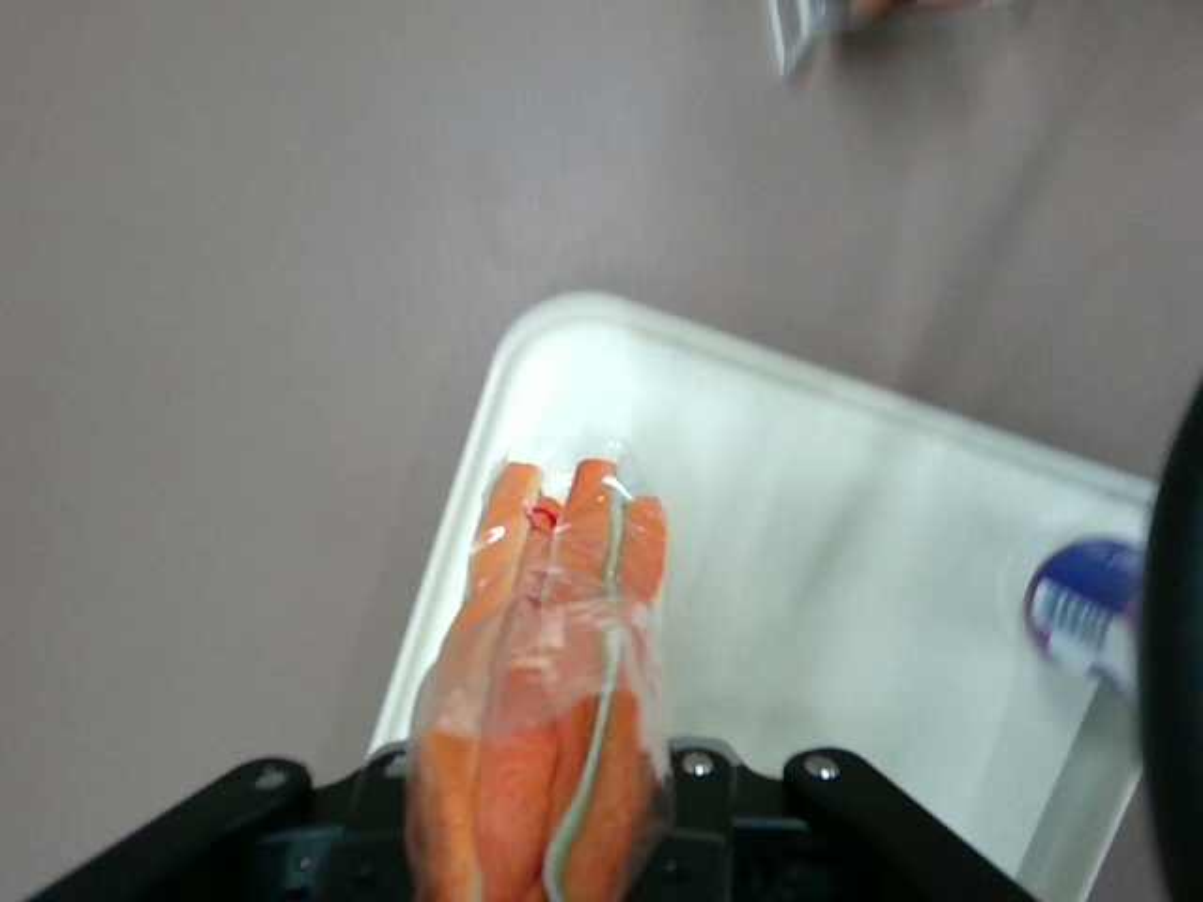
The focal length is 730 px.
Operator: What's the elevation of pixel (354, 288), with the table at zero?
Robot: Approx. 0.0 in
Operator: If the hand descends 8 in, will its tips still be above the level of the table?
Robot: No
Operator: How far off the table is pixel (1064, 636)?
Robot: Approx. 0.8 in
